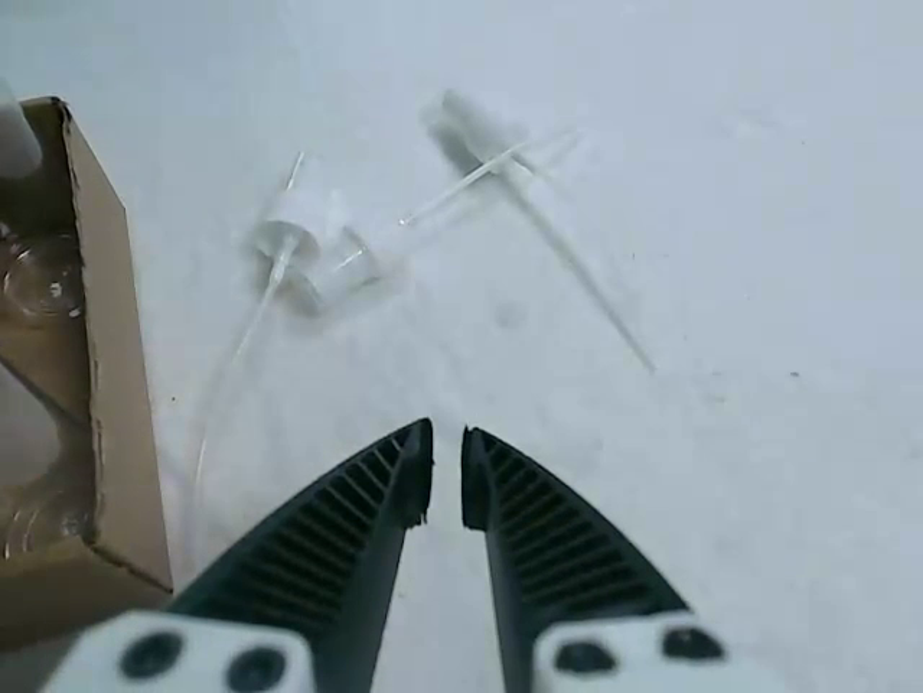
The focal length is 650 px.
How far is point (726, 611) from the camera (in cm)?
19.6
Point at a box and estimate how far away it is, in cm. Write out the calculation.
Pixel: (108, 332)
Edge pixels: (86, 143), (86, 624)
Size in the image = 624 - 143 = 481 px
True size: about 15.7 cm
Distance = focal length * true size / size in the image = 650 * 15.7 / 481 = 21.2 cm
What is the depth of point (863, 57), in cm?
33.3
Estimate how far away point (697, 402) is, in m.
0.23
